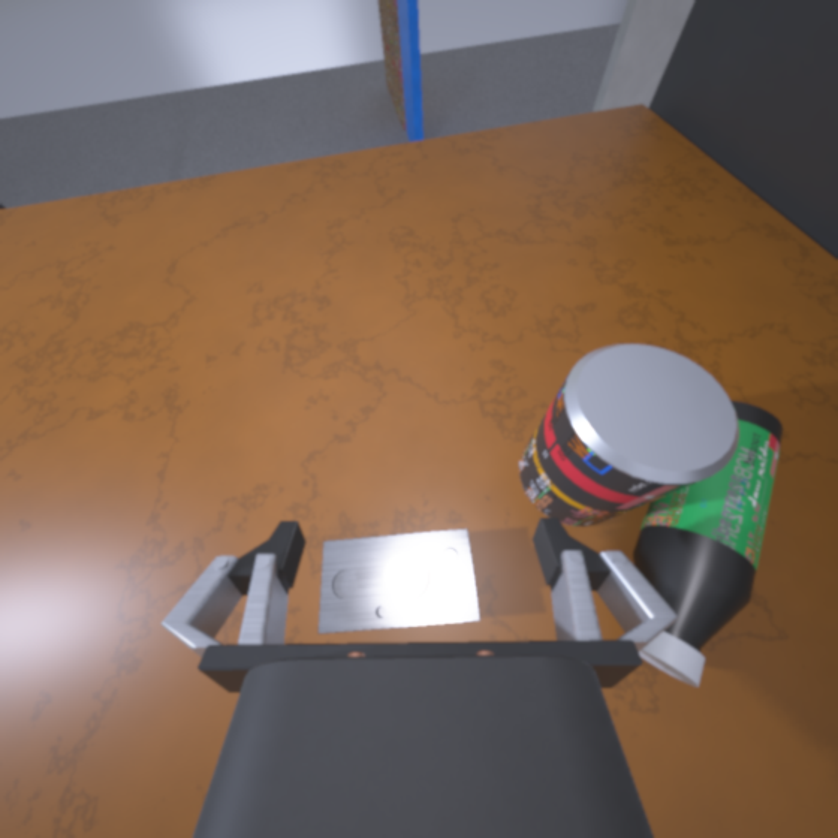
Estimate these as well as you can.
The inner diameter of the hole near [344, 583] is 15mm.
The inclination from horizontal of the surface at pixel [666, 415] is 0 degrees.
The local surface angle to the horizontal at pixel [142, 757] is 0 degrees.
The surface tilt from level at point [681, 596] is 34 degrees.
